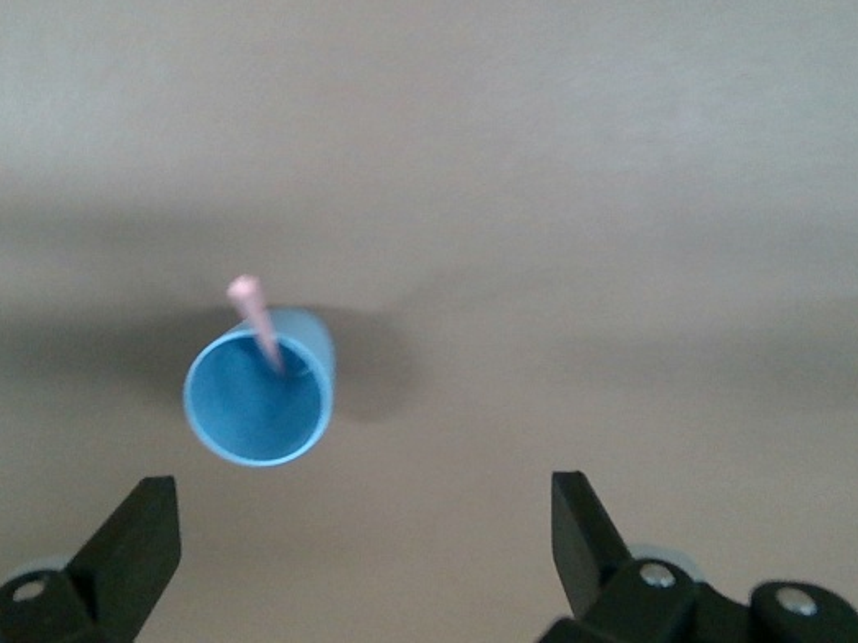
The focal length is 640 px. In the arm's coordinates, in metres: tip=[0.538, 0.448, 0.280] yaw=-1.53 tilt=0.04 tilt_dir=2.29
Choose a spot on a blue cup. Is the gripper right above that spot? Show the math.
Blue cup: at (260, 417)
Where the gripper would land: (402, 282)
Offset right in the image ≈ -0.090 m
Offset up in the image ≈ -0.077 m
Image right, in the arm's axes = (cos(yaw), sin(yaw)) = (cos(-1.53), sin(-1.53)) = (0.041, -0.999)
Image up, in the arm's axes = (-sin(yaw), cos(yaw)) = (0.999, 0.041)
Move = offset right × image right + offset up × image up = -0.090 × (0.041, -0.999) + (-0.077) × (0.999, 0.041) = (-0.081, 0.087) m
Goal = tip + move = (0.538, 0.448) + (-0.081, 0.087) = (0.457, 0.535) m
Distance to move = √((-0.081)² + 0.087²) = 0.119 m
Lined up (within 0.02 m)? 0.119 ≥ 0.02, so no
